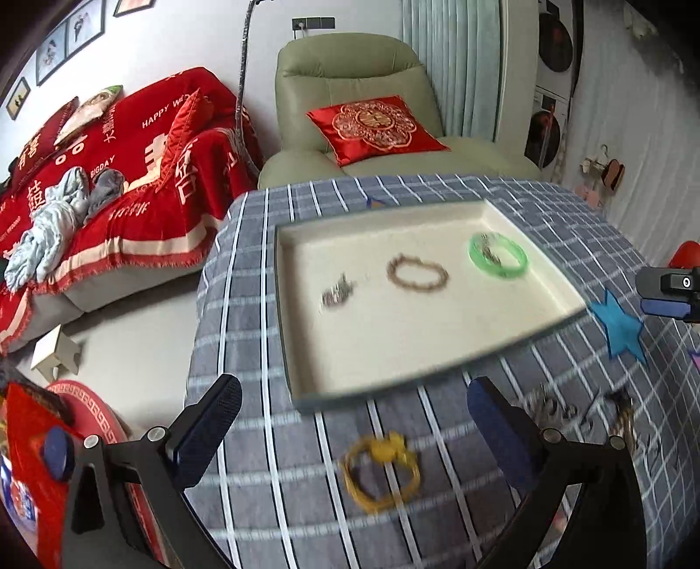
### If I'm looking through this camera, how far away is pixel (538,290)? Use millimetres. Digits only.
252

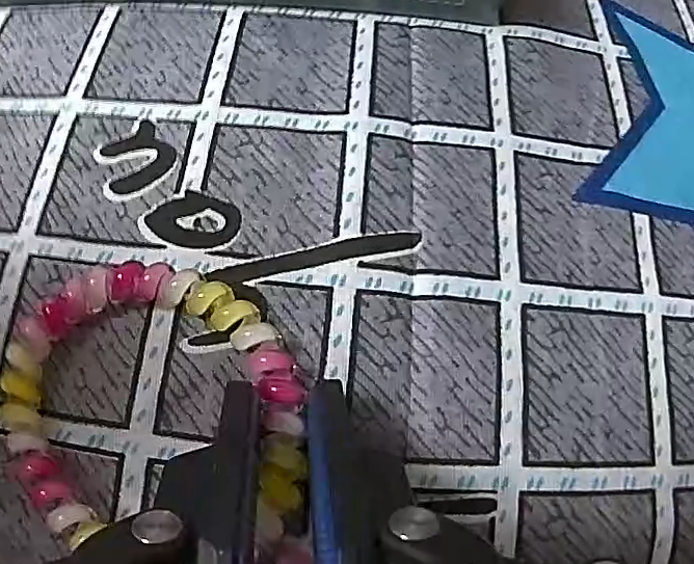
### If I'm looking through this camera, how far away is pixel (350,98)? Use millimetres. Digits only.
165

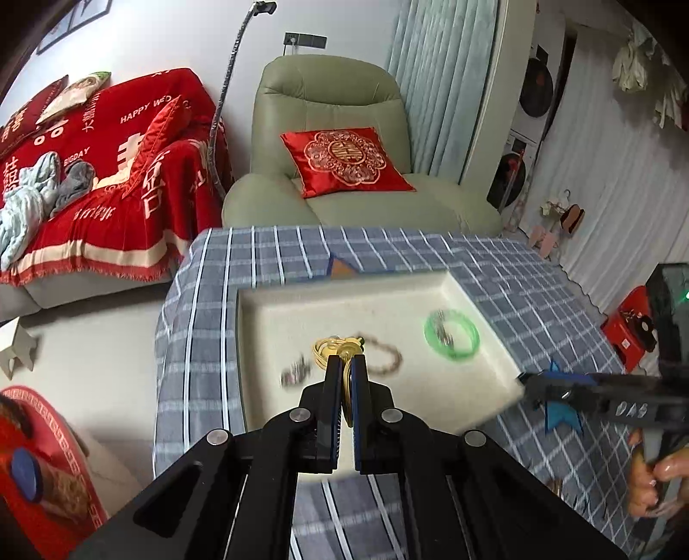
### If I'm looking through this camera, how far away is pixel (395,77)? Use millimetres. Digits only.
1183

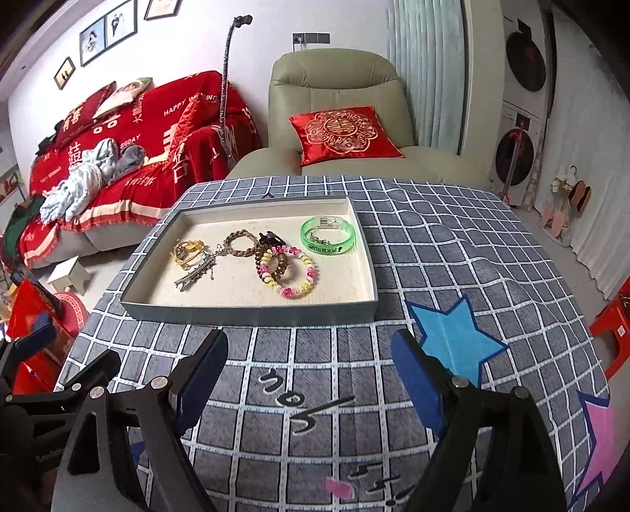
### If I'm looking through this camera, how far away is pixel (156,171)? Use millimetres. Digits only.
952

